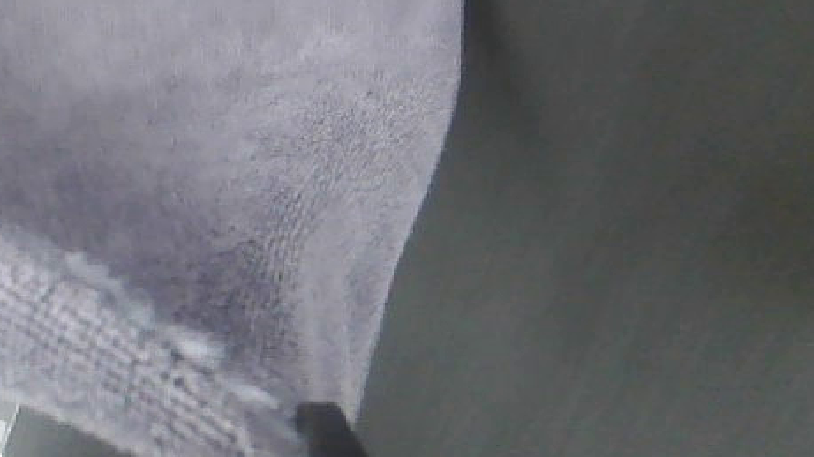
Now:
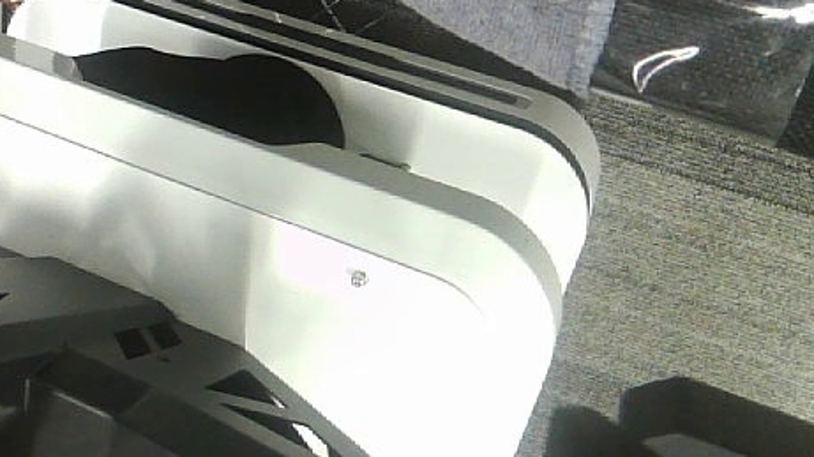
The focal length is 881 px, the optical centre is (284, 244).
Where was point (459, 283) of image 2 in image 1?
out of view
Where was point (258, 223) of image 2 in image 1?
out of view
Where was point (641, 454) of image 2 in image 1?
on the gripper
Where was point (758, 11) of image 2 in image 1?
out of view
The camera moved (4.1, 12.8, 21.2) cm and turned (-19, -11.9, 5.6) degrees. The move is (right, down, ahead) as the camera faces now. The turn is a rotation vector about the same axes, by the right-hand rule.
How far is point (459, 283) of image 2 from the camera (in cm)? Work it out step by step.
In image 1: out of view, so can't triangulate
Depth by eye: about 44.5 cm
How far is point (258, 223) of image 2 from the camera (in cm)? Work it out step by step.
In image 1: out of view, so can't triangulate
Depth by eye: about 47.5 cm
